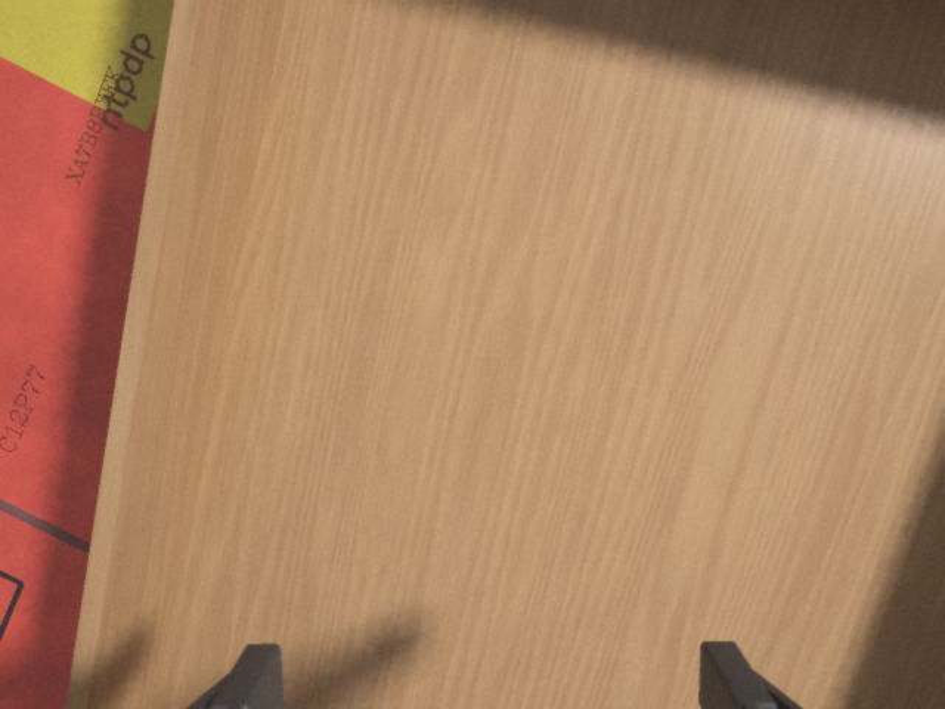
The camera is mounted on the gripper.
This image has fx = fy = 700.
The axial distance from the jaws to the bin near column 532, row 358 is 75 mm.
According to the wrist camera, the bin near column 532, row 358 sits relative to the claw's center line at 49 mm up.
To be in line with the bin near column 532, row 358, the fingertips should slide 12 mm to the right.
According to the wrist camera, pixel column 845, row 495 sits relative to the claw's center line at 9 mm up.
